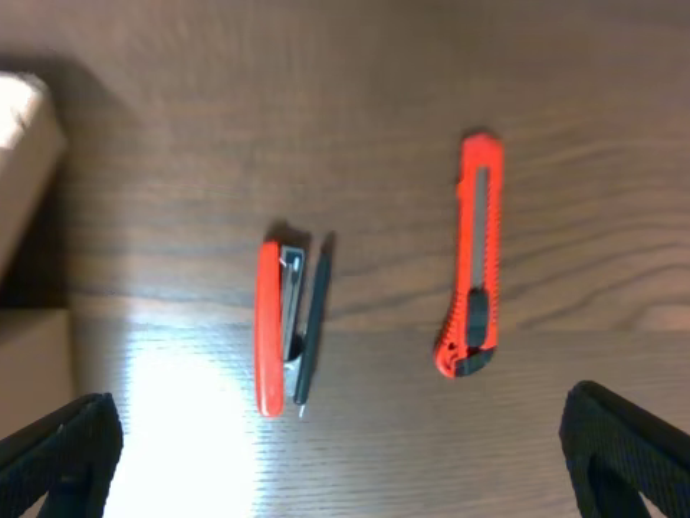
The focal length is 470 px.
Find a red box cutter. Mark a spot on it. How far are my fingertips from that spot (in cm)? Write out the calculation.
Where the fingertips would meet: pixel (326, 428), depth ≈ 9.5 cm
Red box cutter: pixel (467, 340), depth ≈ 28.7 cm
Forward = object depth - fingertip depth = 28.7 - 9.5 = 19.2 cm
Right of the fingertips ≈ 8.6 cm
Down from the fingertips ≈ 1.6 cm
Total distance = √(forward² + right² + down²) = √(19.2² + 8.6² + 1.6²) = 21.1 cm
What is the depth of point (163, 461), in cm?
29.7
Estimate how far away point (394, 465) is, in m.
0.31
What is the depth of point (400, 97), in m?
0.28
